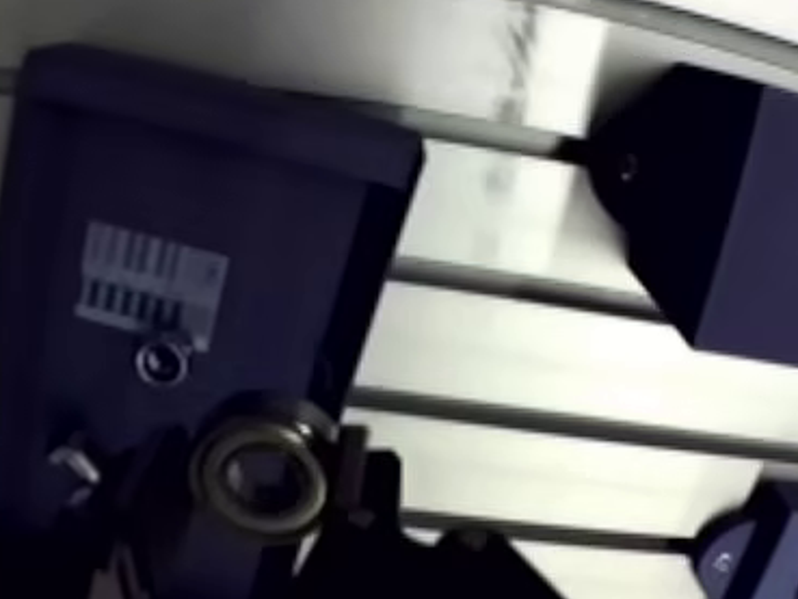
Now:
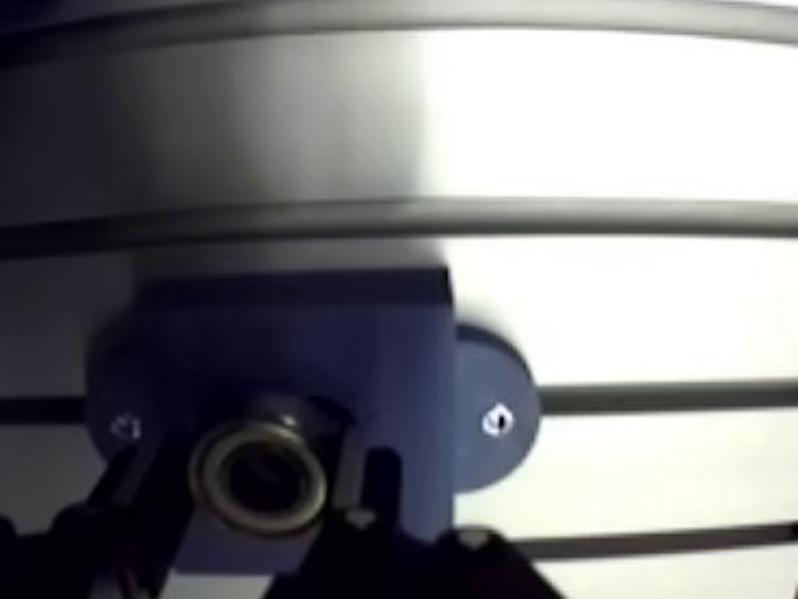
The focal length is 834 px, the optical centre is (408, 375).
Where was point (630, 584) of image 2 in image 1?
out of view
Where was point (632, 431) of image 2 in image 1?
out of view
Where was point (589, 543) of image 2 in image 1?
out of view
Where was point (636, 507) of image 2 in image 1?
out of view
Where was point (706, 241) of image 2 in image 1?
out of view
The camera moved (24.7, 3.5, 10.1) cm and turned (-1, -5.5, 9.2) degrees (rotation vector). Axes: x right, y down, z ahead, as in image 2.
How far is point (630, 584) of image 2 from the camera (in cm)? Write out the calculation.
In image 1: out of view, so can't triangulate
Depth by eye ≈ 24.6 cm
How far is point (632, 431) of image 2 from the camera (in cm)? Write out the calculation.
In image 1: out of view, so can't triangulate
Depth by eye ≈ 22.2 cm
